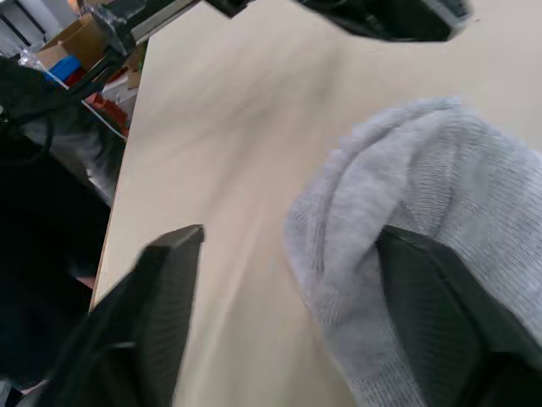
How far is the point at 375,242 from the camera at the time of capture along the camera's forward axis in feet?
0.322

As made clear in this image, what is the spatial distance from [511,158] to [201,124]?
214 mm

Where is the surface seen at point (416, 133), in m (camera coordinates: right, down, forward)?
(0.045, -0.021, 0.102)

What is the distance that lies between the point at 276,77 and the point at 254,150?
0.081 m

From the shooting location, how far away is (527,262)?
0.283 ft

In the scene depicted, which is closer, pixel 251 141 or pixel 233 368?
pixel 233 368

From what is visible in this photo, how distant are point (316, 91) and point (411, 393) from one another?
0.591 feet

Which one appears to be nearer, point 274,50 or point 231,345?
point 231,345

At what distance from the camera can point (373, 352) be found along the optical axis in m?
0.091

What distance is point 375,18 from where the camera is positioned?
122 millimetres

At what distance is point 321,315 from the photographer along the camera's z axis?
0.111 meters

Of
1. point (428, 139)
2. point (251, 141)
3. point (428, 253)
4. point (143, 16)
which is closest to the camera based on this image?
point (428, 253)

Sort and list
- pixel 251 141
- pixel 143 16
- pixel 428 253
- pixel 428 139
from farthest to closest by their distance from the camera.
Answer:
pixel 251 141
pixel 143 16
pixel 428 139
pixel 428 253

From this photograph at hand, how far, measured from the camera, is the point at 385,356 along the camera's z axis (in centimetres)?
8.7

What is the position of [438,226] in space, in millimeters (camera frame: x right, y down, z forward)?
(51, 8, 100)

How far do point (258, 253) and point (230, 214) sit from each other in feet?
0.119

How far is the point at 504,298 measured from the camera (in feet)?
0.284

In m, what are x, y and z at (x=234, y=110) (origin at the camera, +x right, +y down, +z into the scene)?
(-0.028, -0.068, 0.250)

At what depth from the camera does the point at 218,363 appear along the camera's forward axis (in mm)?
125

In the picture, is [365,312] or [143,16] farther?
[143,16]

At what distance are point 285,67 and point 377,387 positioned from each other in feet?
0.749

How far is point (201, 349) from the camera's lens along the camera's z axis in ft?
0.435

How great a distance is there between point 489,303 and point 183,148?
22.2 cm
